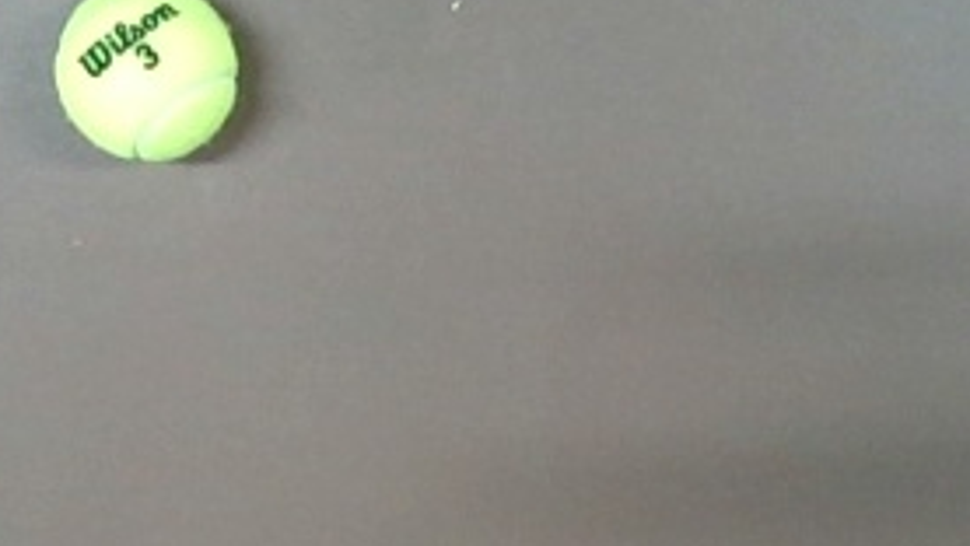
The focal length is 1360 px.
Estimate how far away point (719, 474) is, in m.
0.581
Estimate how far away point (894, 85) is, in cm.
54.3
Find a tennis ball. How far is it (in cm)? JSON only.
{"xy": [148, 57], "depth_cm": 49.3}
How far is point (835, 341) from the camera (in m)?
0.567
